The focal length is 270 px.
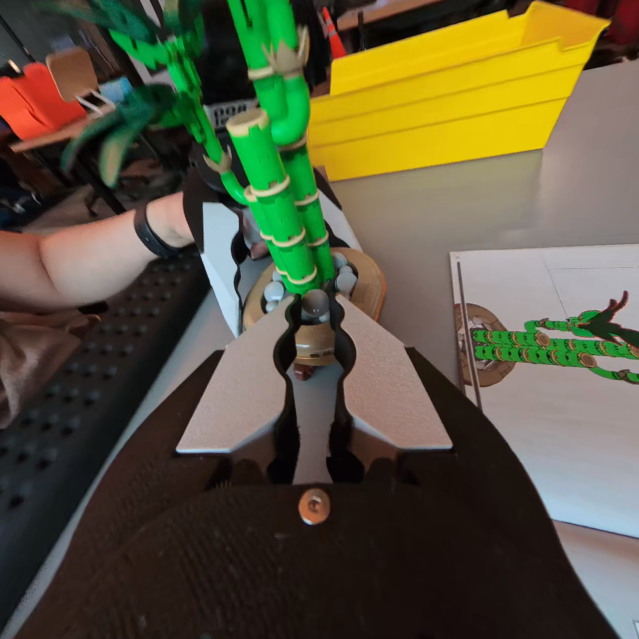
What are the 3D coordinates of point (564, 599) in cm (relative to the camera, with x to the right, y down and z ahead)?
(3.9, 4.4, 4.3)

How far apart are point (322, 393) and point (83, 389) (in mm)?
193

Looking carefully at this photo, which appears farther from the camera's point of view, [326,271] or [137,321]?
[137,321]

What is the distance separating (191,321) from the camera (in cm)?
27.2

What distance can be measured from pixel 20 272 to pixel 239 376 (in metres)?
0.41

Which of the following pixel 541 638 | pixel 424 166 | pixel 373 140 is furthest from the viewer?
pixel 424 166

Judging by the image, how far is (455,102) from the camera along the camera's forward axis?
0.961 ft

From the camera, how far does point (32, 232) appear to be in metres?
2.72

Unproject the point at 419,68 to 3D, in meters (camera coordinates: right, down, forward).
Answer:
(0.156, -0.390, 0.417)

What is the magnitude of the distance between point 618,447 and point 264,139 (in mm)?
215

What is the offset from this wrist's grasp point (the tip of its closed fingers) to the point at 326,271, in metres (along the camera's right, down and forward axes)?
(0.006, -0.018, 0.018)

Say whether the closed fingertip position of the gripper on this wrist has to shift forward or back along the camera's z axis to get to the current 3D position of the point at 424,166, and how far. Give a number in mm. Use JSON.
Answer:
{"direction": "forward", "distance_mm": 206}

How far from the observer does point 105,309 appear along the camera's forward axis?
489mm

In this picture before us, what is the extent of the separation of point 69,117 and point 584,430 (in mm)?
3093

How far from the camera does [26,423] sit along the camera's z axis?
208mm

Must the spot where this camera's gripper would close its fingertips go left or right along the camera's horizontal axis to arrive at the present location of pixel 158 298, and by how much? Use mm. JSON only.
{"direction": "left", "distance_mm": 162}

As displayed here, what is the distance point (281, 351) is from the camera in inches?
3.85

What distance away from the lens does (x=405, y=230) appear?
0.28 metres

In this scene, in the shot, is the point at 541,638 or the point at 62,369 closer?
the point at 541,638

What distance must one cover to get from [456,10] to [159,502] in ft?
5.66

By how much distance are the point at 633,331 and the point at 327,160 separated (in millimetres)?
353

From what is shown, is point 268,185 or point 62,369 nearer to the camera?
point 268,185

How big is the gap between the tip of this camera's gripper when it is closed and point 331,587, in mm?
125

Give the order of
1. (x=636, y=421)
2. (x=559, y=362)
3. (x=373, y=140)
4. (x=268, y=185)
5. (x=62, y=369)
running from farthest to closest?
(x=373, y=140), (x=62, y=369), (x=559, y=362), (x=636, y=421), (x=268, y=185)

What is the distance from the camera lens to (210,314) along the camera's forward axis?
10.71 inches

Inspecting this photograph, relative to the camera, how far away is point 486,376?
6.63 inches

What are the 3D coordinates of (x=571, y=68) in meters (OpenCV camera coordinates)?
(0.243, -0.242, 0.258)
